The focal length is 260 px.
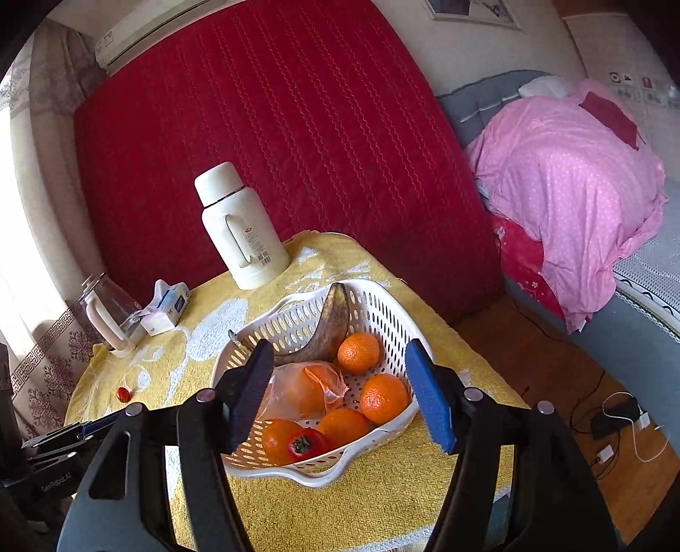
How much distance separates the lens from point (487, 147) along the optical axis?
3.408 feet

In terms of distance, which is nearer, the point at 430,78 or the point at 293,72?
the point at 293,72

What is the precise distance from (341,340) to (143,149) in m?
1.241

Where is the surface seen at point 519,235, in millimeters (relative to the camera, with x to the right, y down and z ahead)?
(785, -184, 911)

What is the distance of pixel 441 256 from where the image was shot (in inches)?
41.77

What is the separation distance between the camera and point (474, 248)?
1065mm

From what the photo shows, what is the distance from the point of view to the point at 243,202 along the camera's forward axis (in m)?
0.443

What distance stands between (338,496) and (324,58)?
1324 millimetres

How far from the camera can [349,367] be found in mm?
222

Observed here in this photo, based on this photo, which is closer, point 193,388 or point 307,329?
point 307,329

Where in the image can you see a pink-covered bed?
[570, 178]

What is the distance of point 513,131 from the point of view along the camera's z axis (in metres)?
0.909

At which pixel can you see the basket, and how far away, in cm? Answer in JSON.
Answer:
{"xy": [383, 306], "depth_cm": 21.7}

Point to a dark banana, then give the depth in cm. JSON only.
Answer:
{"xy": [330, 323], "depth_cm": 23.4}

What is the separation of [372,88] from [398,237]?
0.666 meters

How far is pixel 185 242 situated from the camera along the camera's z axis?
0.978 metres

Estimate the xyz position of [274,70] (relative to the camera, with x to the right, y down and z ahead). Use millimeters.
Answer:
(-266, -893, 836)

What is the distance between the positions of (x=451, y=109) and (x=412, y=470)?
1.520m

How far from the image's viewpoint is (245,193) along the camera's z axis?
0.451 m

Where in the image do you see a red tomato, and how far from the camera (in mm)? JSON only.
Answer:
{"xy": [304, 444], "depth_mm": 134}
